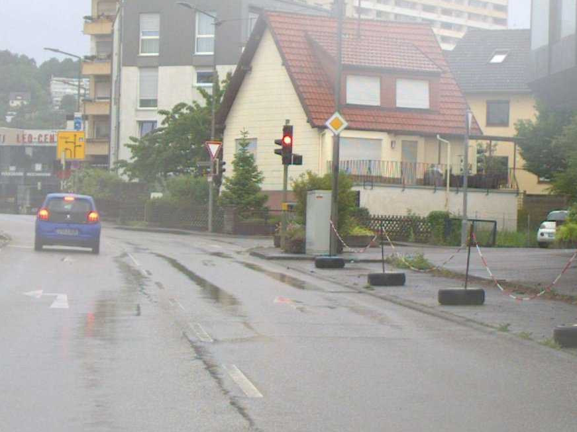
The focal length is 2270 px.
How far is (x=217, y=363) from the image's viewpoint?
64.3ft

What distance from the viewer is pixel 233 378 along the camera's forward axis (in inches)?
715

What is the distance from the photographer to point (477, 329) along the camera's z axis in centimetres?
2530

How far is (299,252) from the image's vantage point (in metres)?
53.2

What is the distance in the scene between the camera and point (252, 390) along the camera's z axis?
1730 centimetres
